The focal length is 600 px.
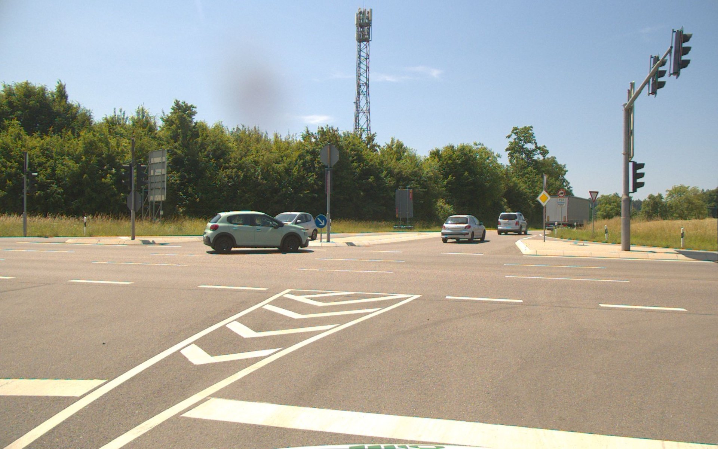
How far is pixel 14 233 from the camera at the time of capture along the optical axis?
32.4m

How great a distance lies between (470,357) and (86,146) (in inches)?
1949

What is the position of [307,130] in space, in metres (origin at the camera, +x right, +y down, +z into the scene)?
(-6.68, -10.04, 70.51)

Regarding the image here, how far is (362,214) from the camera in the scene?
65867 millimetres

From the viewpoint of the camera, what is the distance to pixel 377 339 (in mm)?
7727

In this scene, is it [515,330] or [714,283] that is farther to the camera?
[714,283]

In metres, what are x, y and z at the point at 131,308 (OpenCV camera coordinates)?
(-3.87, 1.38, 9.98)

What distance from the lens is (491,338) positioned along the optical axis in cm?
795

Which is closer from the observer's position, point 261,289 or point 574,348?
point 574,348

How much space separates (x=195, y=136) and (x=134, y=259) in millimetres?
41921

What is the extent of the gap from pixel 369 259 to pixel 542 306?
32.2ft

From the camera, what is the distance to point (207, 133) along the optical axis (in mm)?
57145

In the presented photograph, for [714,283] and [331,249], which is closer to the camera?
[714,283]

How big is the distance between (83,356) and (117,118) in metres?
58.8

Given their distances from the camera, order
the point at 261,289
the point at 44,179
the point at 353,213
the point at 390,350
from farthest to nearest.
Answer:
the point at 353,213 > the point at 44,179 > the point at 261,289 > the point at 390,350

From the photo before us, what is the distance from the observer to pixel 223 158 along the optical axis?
192 feet

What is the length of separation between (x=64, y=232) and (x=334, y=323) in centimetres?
3134

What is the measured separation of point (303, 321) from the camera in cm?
892

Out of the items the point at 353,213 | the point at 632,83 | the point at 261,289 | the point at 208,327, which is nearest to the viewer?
the point at 208,327

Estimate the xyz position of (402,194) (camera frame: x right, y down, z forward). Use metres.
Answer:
(3.94, -2.66, 62.47)

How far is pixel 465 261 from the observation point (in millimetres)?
19698

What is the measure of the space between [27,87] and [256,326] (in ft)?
186

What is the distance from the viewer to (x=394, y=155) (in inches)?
3020
